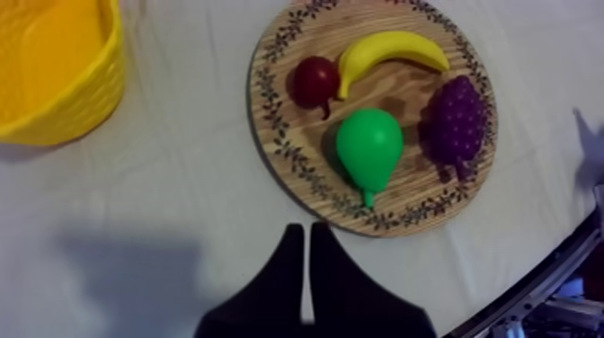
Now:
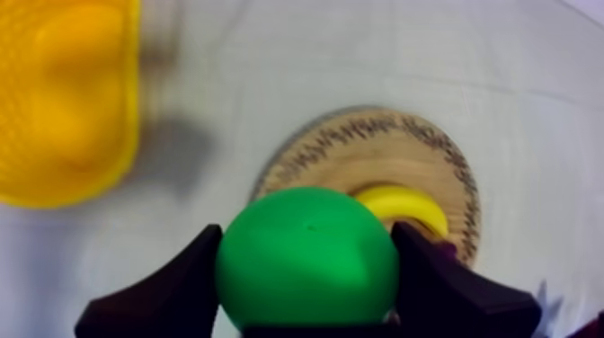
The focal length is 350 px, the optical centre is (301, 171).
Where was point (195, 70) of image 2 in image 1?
[165, 11]
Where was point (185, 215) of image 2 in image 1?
[191, 127]
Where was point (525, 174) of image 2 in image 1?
[496, 9]
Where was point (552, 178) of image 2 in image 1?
[524, 8]
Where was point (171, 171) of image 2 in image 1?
[167, 93]
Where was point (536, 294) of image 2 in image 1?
[575, 114]
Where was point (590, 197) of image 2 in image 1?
[572, 19]
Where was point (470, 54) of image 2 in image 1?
out of view
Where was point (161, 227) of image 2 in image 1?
[171, 148]
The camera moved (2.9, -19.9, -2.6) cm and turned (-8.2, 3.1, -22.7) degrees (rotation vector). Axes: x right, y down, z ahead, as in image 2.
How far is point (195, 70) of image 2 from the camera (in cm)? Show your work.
In image 1: (165, 11)
Lens distortion: too large to triangulate
Depth by eye: about 37.3 cm
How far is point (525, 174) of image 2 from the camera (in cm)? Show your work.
In image 1: (496, 9)
Lens distortion: too large to triangulate
Depth by eye: about 48.0 cm
